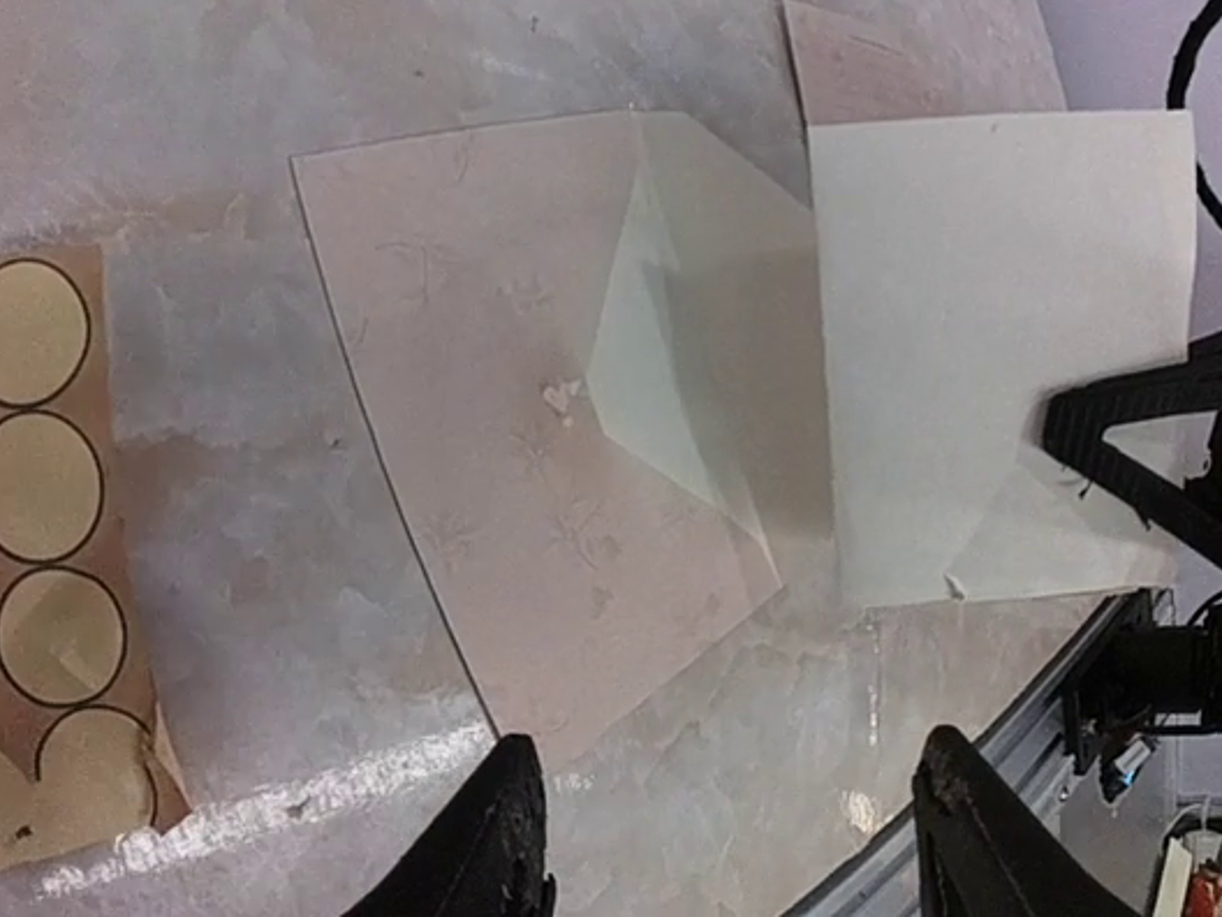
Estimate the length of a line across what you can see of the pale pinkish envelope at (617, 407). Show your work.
Actual size ≈ 16.0 cm
Edges: (526, 123), (696, 654)
Size in the image = √((696 - 526)² + (654 - 123)²) = 558 px
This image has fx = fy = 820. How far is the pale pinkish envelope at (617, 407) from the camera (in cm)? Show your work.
Distance from the camera = focal length × actual size / size in the image = 820 × 16.0 / 558 = 23.5 cm
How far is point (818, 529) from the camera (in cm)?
28.3
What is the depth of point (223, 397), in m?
0.147
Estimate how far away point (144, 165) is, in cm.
13.9
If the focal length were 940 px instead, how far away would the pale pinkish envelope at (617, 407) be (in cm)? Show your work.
Distance from the camera = focal length × actual size / size in the image = 940 × 16.0 / 558 = 27.0 cm
